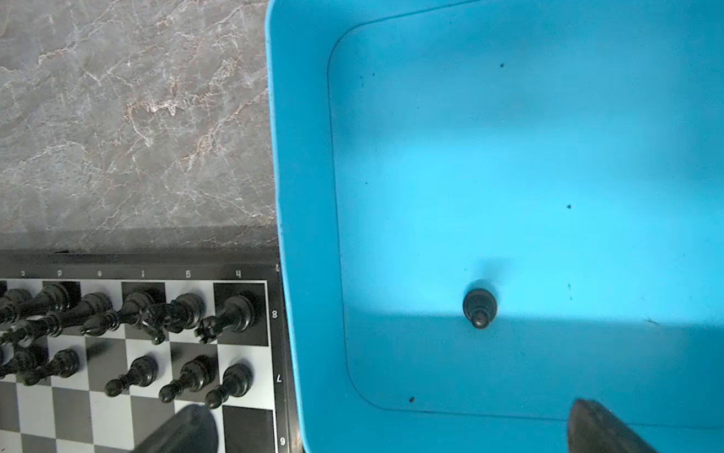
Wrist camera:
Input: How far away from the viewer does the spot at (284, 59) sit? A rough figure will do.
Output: 15 centimeters.
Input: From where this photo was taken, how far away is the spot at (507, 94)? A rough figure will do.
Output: 16 centimeters.
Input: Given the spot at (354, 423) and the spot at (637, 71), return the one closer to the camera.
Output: The spot at (637, 71).
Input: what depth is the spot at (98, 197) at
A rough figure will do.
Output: 25 centimeters.
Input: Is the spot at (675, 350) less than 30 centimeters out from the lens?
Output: Yes.
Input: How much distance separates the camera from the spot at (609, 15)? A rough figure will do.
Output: 15 centimeters.
